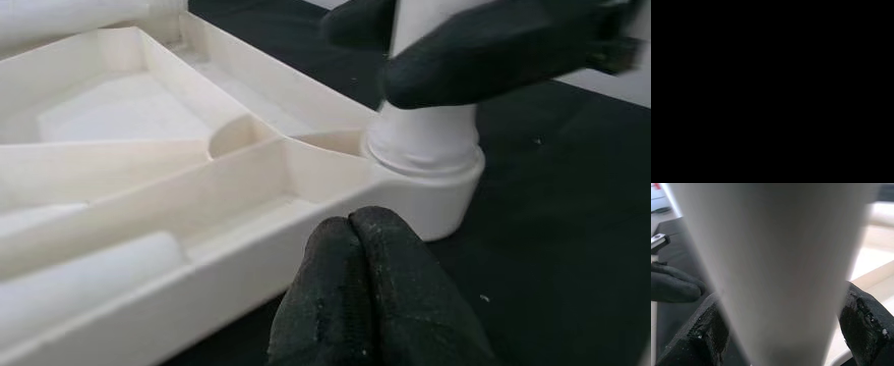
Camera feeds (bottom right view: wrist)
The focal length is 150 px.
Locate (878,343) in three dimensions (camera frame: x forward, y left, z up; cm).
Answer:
(5.8, -4.0, -2.7)

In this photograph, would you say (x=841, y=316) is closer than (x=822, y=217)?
No

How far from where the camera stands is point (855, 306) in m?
0.065

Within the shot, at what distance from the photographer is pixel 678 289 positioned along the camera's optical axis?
0.426 feet

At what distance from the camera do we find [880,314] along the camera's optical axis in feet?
0.201

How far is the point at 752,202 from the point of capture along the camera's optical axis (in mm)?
39

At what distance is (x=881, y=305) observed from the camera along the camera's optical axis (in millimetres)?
67

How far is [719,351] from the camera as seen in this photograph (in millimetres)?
64

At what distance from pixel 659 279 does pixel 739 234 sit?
118mm

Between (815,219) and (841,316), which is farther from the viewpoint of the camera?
(841,316)

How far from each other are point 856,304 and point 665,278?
141 mm

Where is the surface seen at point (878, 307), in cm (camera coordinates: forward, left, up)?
(6.5, -4.5, -1.5)

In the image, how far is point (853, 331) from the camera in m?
0.064

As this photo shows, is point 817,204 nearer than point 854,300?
Yes

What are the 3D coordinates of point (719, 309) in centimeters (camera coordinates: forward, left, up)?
(6.4, 2.2, -1.5)

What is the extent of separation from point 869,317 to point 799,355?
1.31 inches

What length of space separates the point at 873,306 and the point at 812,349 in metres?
0.032

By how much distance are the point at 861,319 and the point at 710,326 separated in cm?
6.4

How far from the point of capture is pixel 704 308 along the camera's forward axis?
6.3 centimetres

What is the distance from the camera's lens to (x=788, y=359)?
61mm
